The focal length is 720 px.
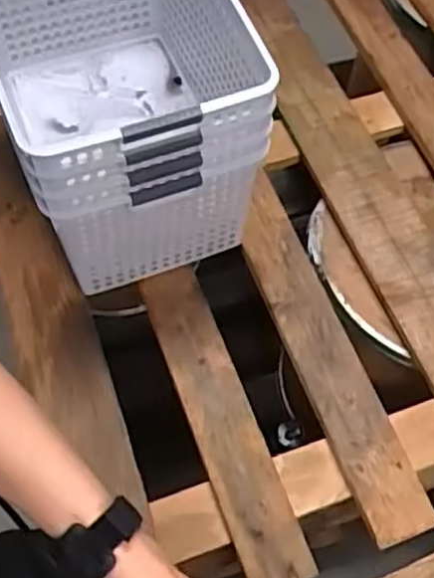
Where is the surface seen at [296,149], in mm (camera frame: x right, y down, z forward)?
(116, -204, 1049)

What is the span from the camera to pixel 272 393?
56.77 inches

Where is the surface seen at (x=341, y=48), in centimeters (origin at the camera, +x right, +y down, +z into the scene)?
(28.0, -53.9, 160.0)

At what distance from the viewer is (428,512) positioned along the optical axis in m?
0.79

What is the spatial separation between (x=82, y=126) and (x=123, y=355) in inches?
31.15

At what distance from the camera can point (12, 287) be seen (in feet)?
3.12

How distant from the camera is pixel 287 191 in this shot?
3.683 feet

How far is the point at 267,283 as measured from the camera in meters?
0.94

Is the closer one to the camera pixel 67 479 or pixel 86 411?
pixel 67 479

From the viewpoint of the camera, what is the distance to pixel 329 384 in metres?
0.86

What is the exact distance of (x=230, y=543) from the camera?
0.79 m

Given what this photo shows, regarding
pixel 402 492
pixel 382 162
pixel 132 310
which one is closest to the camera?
pixel 402 492

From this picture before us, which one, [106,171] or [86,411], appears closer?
[106,171]

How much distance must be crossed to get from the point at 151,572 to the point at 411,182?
0.78 m

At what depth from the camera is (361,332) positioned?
948 millimetres

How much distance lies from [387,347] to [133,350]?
802 millimetres

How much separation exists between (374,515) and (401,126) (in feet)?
1.89

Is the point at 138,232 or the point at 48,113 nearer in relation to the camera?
the point at 138,232

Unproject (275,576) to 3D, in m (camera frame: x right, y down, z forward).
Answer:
(0.062, 0.305, 0.761)

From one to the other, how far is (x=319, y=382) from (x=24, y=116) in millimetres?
500

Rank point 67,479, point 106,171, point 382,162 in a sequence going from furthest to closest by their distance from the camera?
point 382,162 → point 106,171 → point 67,479

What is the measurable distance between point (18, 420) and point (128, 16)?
682 millimetres

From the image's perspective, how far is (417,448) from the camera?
0.86 meters
